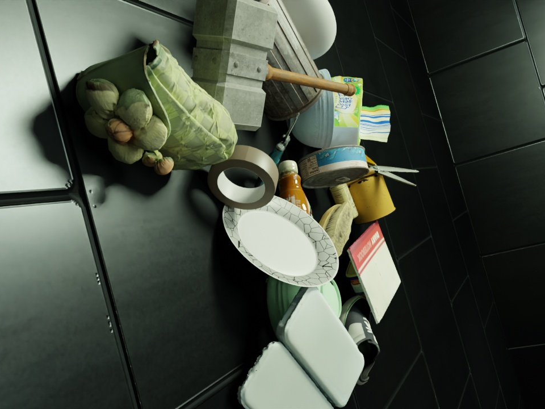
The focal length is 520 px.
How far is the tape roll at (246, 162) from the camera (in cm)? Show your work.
Edge pixels: (207, 176), (278, 176)
Real size across the line of sight ≈ 9.7 cm
Size in pixels = 278 - 207 = 71 px
Distance from the camera = focal length × real size / size in pixels = 520 × 9.7 / 71 = 71.0 cm
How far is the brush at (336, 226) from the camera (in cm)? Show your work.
Edge pixels: (357, 211), (337, 255)
Real size across the line of sight ≈ 9.4 cm
Size in pixels = √((357 - 337)² + (255 - 211)²) = 48 px
Distance from the camera = focal length × real size / size in pixels = 520 × 9.4 / 48 = 101.8 cm
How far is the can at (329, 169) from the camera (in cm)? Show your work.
Edge pixels: (299, 174), (366, 157)
Real size across the line of sight ≈ 12.9 cm
Size in pixels = √((366 - 299)² + (174 - 157)²) = 69 px
Distance from the camera = focal length × real size / size in pixels = 520 × 12.9 / 69 = 97.2 cm
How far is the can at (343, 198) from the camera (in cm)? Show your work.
Edge pixels: (340, 184), (353, 218)
Real size across the line of sight ≈ 7.8 cm
Size in pixels = √((353 - 340)² + (218 - 184)²) = 36 px
Distance from the camera = focal length × real size / size in pixels = 520 × 7.8 / 36 = 112.7 cm
